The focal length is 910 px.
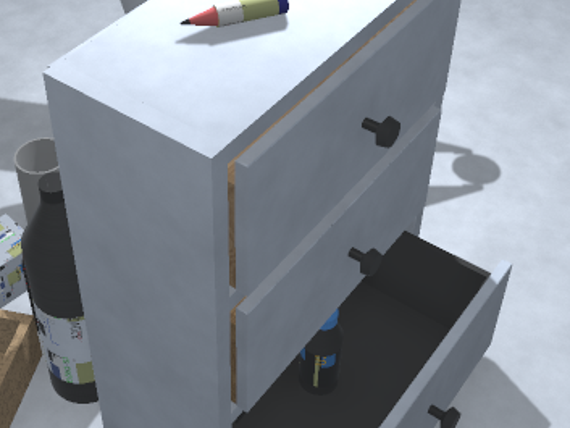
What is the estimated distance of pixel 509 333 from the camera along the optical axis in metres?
1.17

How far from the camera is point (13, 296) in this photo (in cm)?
116.2

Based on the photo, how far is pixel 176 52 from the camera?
70.4cm

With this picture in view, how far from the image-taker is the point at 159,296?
0.77 meters

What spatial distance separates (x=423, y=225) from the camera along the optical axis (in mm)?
1291

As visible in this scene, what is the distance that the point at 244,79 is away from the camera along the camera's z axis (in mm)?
681
